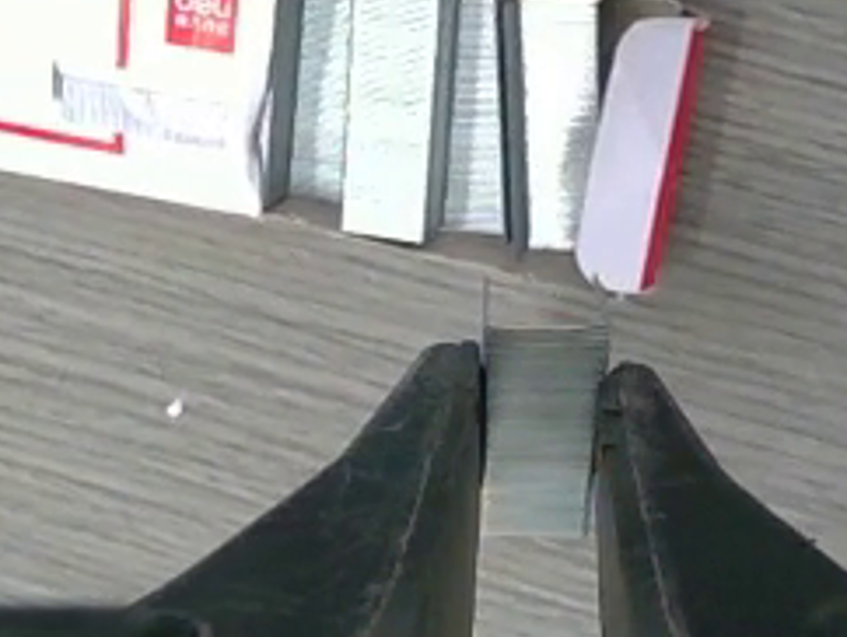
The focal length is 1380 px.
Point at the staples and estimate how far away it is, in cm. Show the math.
Location: (540, 442)
Edge pixels: (542, 538), (546, 328)
Span in the image = √((546 − 542)² + (538 − 328)²) = 210 px
Physical span ≈ 2.4 cm
Depth = focal length × physical span ÷ span in the image = 1380 × 2.4 ÷ 210 = 15.8 cm
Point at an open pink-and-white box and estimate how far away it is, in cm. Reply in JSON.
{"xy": [71, 40], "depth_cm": 18.7}
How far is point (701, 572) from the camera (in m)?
0.09
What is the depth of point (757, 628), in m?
0.08
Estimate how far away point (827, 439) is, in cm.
19.5
